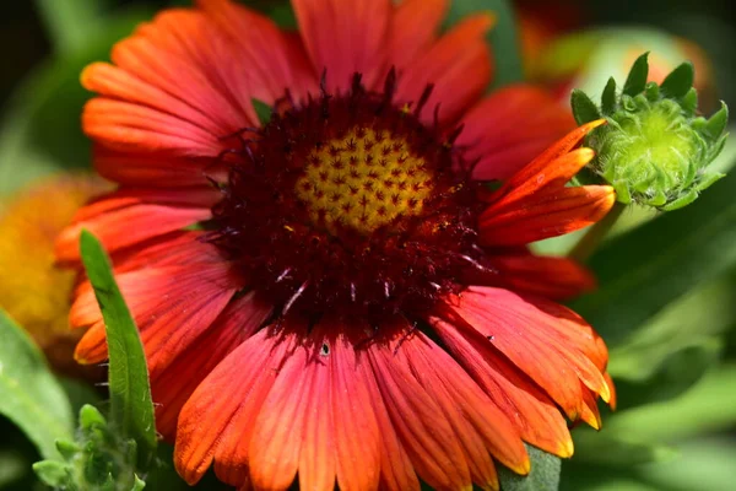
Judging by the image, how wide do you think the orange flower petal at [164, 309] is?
11 mm
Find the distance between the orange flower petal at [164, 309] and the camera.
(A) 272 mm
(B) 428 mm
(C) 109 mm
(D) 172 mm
(D) 172 mm
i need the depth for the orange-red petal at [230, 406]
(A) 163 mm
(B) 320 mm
(A) 163 mm
